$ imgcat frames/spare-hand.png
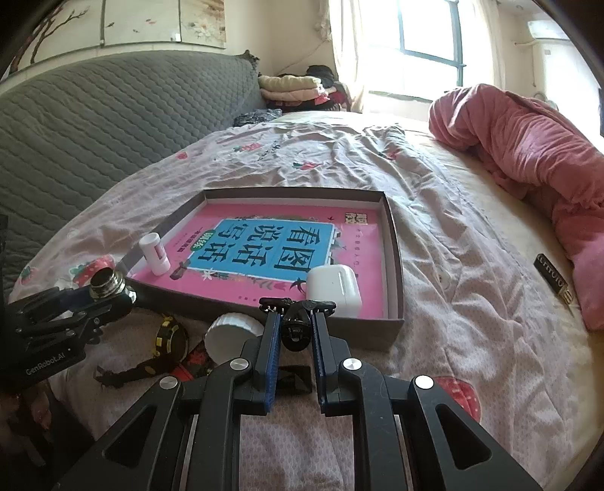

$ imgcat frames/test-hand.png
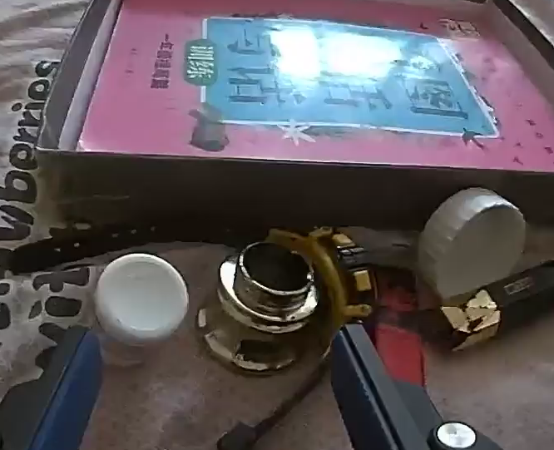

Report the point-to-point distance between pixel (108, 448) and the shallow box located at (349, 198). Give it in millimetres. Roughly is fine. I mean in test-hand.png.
130 millimetres
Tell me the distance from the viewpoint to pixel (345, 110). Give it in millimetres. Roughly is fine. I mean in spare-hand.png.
2021 millimetres
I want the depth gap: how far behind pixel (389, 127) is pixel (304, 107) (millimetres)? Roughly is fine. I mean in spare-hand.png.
936 millimetres
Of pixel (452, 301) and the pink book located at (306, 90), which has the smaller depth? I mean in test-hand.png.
pixel (452, 301)
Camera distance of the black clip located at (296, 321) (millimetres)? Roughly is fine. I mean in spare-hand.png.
110 millimetres
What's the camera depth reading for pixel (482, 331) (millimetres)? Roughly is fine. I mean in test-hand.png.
190 millimetres
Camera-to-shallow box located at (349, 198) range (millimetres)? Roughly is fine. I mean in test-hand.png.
204 millimetres
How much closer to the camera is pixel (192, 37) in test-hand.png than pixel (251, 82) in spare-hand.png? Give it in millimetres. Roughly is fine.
1023 millimetres
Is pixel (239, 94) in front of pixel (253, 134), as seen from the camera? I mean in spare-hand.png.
no
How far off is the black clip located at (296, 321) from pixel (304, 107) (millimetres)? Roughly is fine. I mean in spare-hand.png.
1939 millimetres
